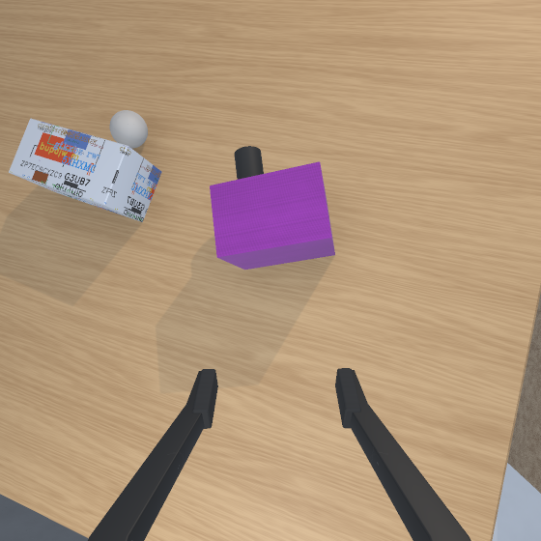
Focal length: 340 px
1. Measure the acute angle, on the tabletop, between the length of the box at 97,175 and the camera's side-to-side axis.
20°
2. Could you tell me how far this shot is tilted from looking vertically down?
15°
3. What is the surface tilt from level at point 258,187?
0°
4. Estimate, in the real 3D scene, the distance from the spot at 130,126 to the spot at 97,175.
6.0 centimeters
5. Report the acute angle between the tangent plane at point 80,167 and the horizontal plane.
0°
